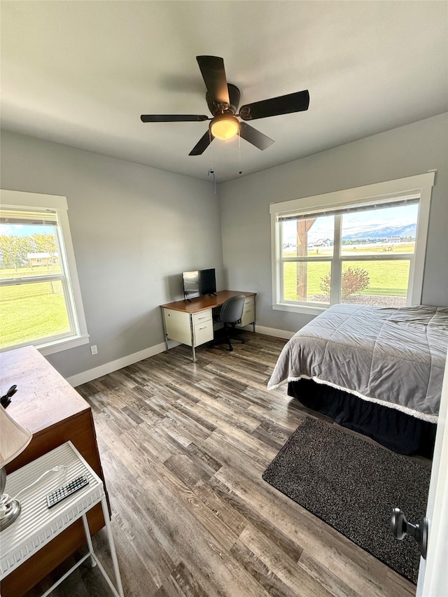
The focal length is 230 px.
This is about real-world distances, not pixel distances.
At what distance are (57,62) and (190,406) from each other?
2.77 meters

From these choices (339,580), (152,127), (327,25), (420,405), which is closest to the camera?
(339,580)

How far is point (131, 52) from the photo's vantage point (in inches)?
55.2

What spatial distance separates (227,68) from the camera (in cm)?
157

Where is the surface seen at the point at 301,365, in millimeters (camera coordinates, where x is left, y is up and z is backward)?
(-693, -602, -2084)

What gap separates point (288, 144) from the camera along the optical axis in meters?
2.73

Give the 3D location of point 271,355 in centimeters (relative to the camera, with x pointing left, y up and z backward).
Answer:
(-67, -81, -329)

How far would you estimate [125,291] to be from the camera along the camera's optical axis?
10.2 feet

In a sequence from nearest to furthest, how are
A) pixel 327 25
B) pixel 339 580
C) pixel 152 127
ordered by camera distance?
pixel 339 580, pixel 327 25, pixel 152 127

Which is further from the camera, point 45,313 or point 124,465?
point 45,313

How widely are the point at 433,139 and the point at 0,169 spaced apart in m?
4.18

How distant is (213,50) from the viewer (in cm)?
143

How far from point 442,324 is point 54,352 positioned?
3.83 metres

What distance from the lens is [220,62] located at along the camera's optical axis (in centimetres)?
125

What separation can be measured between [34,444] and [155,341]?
253 cm

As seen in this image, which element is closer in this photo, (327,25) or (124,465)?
(327,25)

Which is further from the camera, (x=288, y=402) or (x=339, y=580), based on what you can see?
(x=288, y=402)

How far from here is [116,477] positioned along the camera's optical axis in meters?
1.61

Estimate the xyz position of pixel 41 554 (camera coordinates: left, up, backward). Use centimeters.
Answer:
(80, -113, -102)

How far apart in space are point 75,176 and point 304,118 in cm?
246

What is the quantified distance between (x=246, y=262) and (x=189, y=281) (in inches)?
44.2

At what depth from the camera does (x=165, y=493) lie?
1483 mm

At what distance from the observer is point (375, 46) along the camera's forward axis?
4.81 feet
